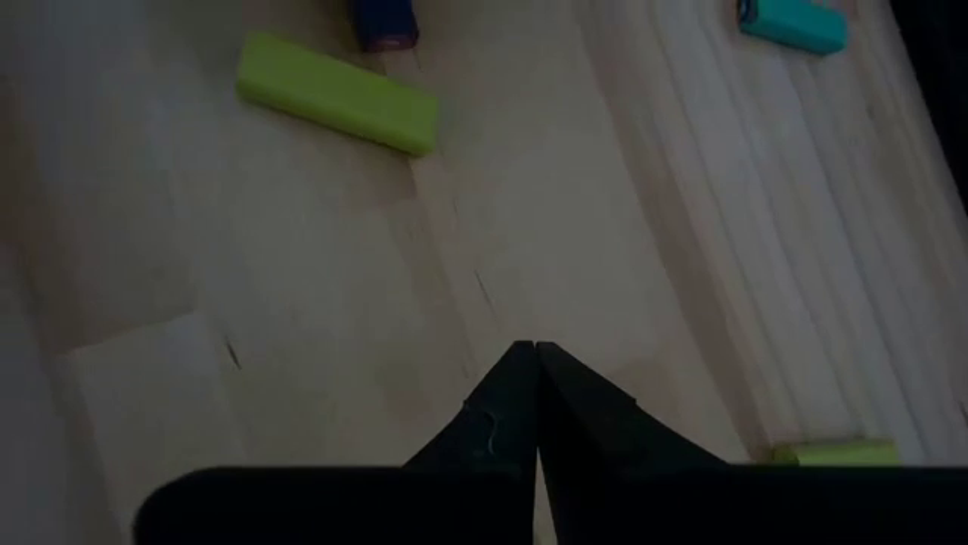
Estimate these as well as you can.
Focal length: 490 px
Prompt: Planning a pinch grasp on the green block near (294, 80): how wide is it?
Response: 1.0 inches

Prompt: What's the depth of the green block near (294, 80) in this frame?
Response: 7.3 inches

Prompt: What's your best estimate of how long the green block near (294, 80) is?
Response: 2.9 inches

